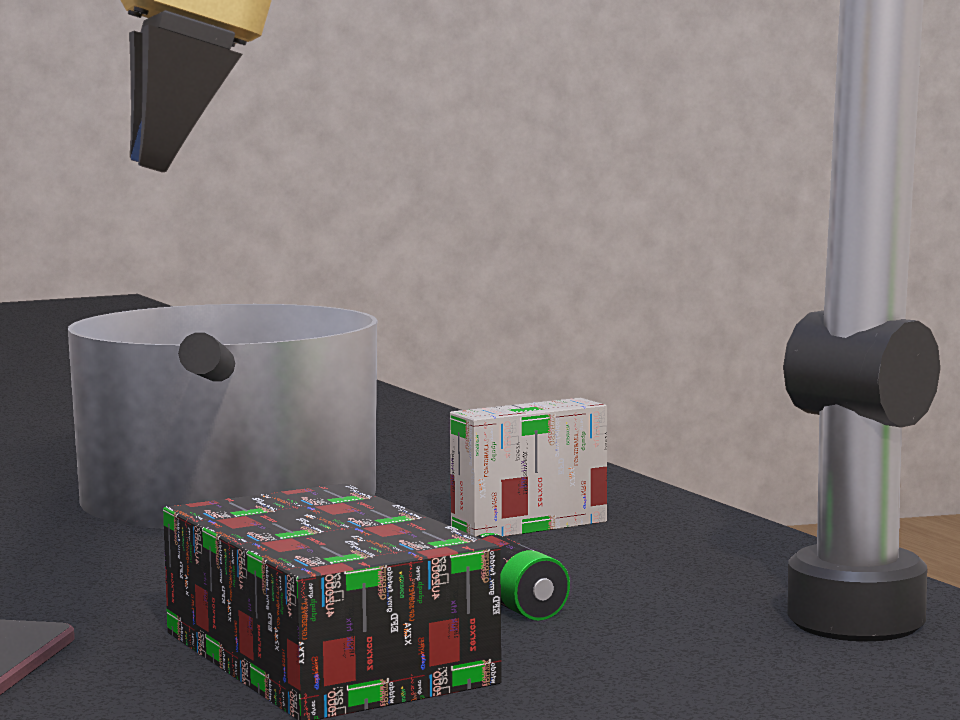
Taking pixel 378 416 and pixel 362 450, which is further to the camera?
pixel 378 416

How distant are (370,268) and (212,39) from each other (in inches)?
149.07

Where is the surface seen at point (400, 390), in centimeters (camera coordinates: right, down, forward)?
(-6.9, 2.6, 169.0)

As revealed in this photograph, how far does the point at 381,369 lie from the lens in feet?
14.563

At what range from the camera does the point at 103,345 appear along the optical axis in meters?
1.198

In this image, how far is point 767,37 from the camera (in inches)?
178.51

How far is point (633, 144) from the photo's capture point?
4498 mm

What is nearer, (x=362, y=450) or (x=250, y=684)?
(x=250, y=684)

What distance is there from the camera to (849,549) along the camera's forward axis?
962mm

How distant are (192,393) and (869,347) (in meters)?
0.436

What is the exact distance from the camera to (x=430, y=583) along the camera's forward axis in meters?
0.870

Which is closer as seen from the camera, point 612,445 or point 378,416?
point 378,416

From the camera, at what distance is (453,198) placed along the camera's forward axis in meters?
4.419

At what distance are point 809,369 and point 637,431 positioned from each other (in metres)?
3.656

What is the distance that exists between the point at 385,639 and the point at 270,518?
111mm

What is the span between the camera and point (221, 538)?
907 millimetres

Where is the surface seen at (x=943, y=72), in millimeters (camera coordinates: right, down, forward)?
(1105, -685, 4649)

